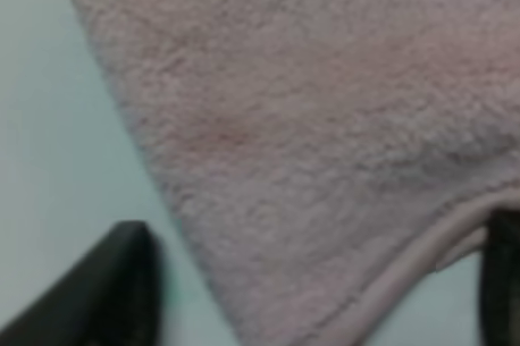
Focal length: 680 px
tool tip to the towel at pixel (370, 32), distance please Approx. 4.3 centimeters
